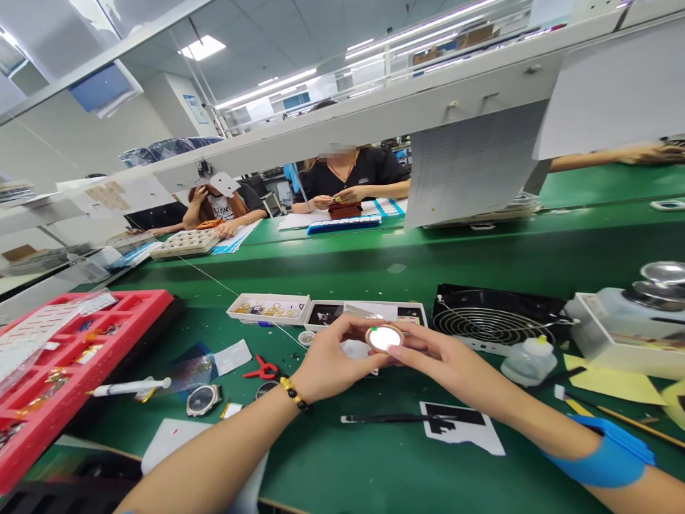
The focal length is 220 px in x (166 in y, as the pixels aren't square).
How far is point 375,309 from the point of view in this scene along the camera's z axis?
43.4 centimetres

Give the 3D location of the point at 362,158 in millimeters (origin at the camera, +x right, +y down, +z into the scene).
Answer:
(76, -546, 971)

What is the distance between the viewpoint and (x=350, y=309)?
0.44 metres

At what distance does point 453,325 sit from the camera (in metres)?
0.35

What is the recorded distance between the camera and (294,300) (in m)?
0.48

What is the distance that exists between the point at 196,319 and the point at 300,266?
0.70m

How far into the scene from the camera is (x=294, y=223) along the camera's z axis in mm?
947

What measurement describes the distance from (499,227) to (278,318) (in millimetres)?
662

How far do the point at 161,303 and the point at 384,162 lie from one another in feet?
3.27

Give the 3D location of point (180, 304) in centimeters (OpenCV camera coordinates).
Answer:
(-44.0, 17.5, 53.0)

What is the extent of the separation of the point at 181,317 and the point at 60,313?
0.25 meters

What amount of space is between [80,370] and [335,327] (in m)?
0.41

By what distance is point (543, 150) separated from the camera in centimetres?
26.1

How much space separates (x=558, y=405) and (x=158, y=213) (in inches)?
70.80

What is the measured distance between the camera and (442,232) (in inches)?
29.26

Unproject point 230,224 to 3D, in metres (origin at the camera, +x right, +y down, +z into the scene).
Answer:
(-0.527, -0.204, 0.966)

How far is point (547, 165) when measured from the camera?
0.66 meters

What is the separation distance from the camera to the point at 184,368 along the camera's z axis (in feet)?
1.21
